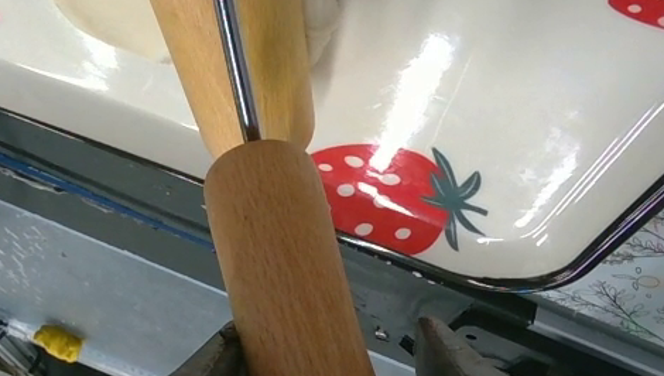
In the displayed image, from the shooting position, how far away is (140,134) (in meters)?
0.294

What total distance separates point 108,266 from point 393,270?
242 millimetres

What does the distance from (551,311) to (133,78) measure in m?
0.227

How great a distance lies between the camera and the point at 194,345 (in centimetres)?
55.0

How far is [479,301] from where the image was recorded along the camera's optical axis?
1.053 ft

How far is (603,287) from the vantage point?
273 mm

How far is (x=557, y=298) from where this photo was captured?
0.965 ft

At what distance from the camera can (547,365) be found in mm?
331

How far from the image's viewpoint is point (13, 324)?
2.376 ft

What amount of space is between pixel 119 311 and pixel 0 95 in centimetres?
28.1

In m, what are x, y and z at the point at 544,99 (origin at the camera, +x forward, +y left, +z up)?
(0.200, -0.069, 0.028)

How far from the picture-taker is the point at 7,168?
372 mm

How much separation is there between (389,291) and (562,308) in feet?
0.305

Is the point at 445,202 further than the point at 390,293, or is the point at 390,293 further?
the point at 390,293

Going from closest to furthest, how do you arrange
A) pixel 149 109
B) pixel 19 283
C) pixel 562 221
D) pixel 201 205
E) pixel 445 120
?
pixel 445 120 → pixel 562 221 → pixel 149 109 → pixel 201 205 → pixel 19 283

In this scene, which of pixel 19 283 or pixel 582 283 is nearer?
pixel 582 283

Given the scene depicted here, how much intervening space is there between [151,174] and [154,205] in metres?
0.035

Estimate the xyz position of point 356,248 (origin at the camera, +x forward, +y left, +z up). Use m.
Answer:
(0.310, -0.013, -0.031)

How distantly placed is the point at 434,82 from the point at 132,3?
11.1cm

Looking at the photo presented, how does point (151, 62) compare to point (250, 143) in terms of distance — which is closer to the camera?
point (250, 143)

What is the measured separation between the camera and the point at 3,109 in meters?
0.322

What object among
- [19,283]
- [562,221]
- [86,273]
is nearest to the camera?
[562,221]

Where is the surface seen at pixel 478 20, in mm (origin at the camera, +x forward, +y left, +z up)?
(185, -43, 49)
